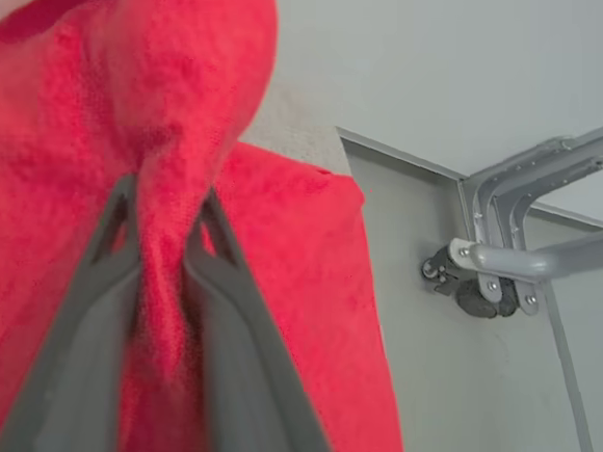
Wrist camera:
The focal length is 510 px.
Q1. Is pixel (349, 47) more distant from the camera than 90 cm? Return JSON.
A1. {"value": false}

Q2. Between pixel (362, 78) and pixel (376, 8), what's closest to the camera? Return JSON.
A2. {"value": "pixel (376, 8)"}

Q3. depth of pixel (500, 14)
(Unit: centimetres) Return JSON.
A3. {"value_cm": 61.8}

